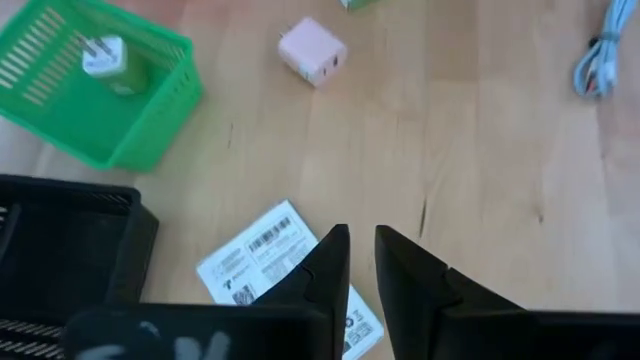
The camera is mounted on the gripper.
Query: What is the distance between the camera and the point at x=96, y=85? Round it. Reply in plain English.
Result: Roughly 29 cm.
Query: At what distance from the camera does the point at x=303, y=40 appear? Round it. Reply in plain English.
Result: Approximately 27 cm.
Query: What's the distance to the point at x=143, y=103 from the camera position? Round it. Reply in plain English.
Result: Looks like 29 cm.
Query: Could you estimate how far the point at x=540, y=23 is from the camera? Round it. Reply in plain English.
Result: 29 cm from the camera.
